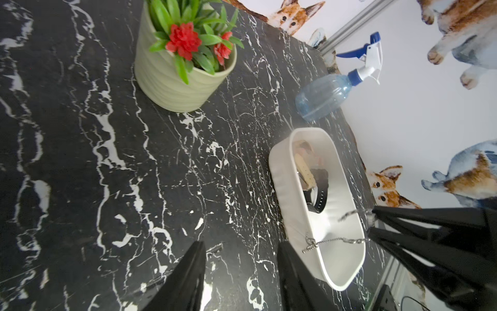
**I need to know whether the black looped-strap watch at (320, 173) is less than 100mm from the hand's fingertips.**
No.

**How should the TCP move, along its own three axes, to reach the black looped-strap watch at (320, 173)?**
Right 150mm, then down 99mm, then forward 221mm.

